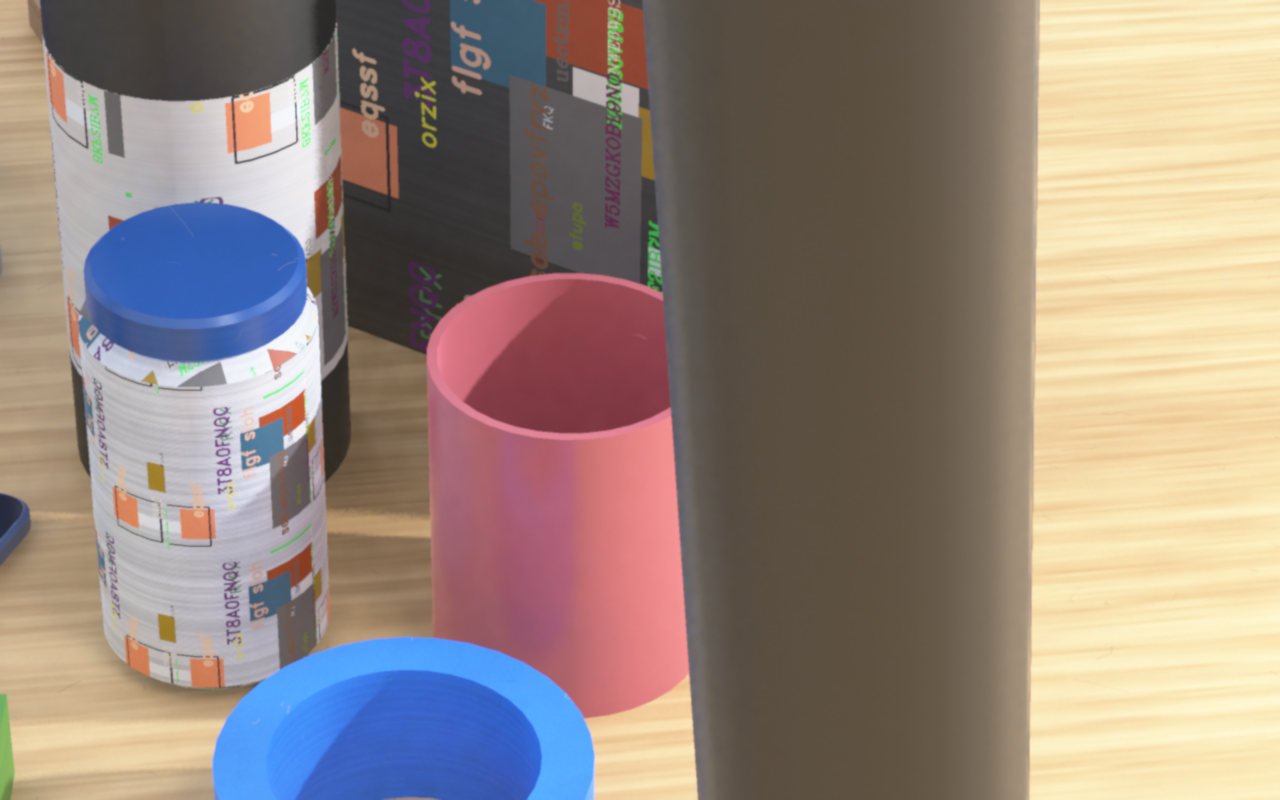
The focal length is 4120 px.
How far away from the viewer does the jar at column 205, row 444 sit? 46.0 inches
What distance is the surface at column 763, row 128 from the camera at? 24.8 inches
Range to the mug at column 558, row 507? 46.2 inches
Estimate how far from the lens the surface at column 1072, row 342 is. 54.3 inches
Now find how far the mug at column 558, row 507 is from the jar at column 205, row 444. 4.0 inches
